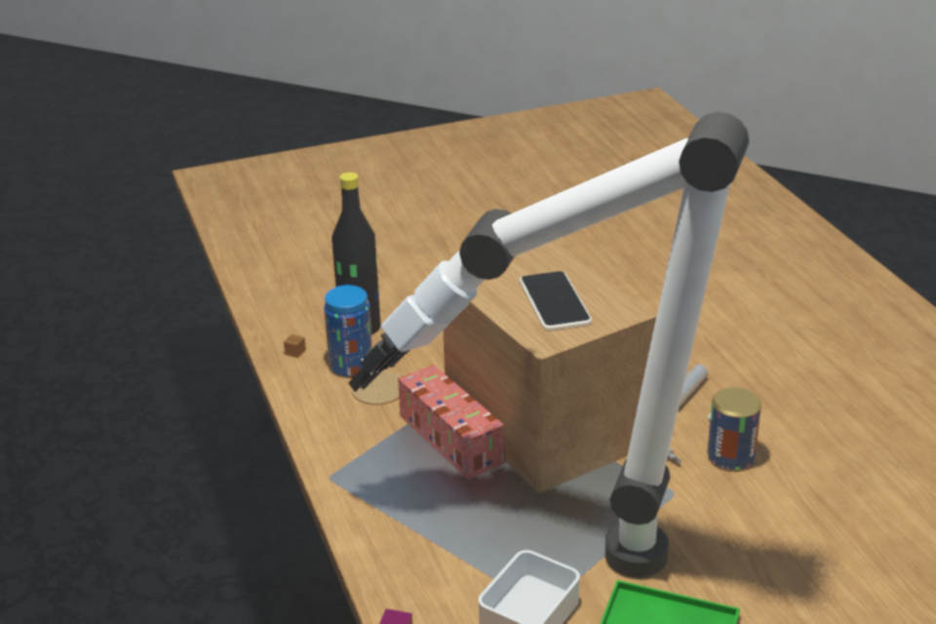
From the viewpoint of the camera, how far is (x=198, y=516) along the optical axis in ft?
10.183

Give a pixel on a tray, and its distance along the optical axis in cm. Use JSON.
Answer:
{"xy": [530, 592], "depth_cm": 187.0}

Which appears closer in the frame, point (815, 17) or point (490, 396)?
point (490, 396)

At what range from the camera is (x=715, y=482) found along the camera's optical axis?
206.6cm

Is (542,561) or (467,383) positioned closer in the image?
(542,561)

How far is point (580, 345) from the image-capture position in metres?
1.951

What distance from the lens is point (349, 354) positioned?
7.514ft

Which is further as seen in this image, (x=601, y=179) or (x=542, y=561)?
(x=542, y=561)

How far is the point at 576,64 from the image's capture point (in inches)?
183.70

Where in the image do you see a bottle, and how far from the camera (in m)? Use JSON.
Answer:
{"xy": [356, 249], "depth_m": 2.326}

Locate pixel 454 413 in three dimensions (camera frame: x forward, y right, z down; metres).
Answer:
(2.097, -0.020, 0.157)

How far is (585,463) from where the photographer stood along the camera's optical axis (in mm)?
2077

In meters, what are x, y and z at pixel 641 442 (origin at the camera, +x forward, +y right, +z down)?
(1.790, 0.227, 0.171)

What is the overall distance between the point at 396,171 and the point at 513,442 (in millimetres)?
1065

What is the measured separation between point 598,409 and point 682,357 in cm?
35.0

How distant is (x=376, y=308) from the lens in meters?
2.414

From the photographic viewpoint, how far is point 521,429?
2036 millimetres

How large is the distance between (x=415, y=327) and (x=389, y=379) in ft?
1.598

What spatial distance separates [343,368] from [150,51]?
3.505 metres
